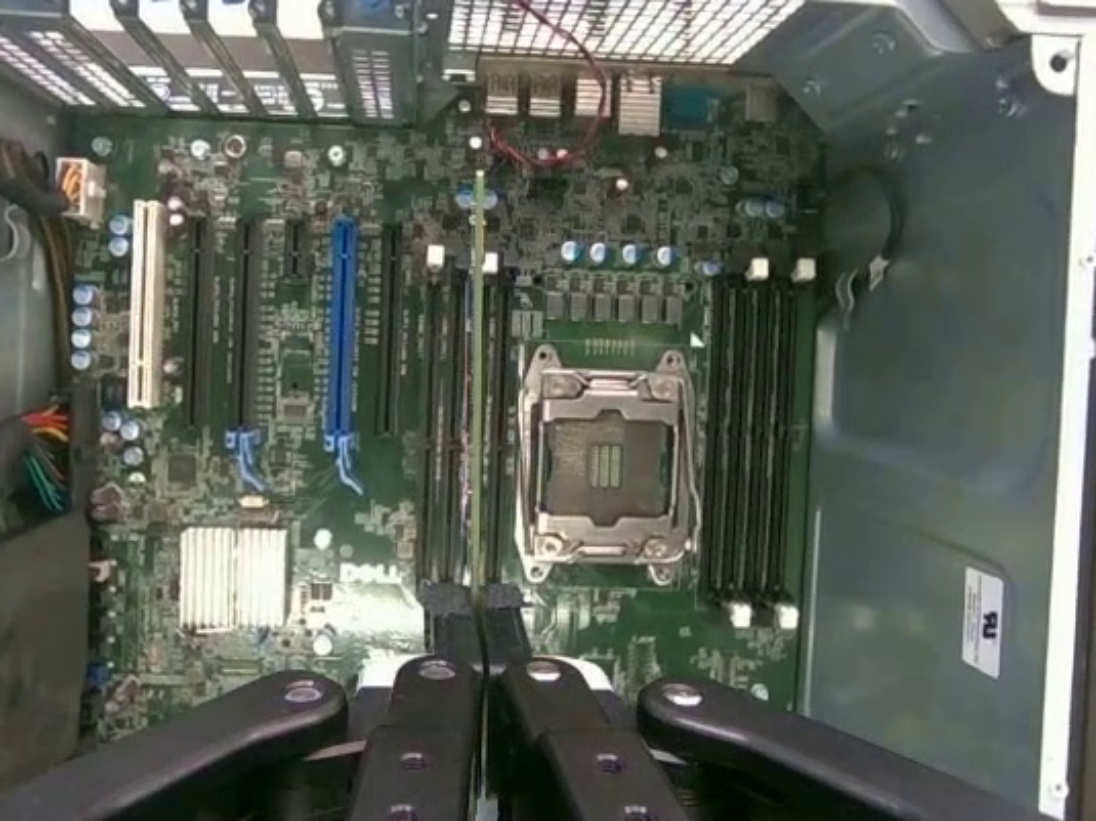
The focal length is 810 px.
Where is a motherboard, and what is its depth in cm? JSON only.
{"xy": [351, 336], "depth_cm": 34.4}
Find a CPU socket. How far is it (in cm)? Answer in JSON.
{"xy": [607, 465], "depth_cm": 35.1}
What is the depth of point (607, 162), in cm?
35.2
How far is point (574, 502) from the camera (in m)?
0.350
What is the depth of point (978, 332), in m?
0.253
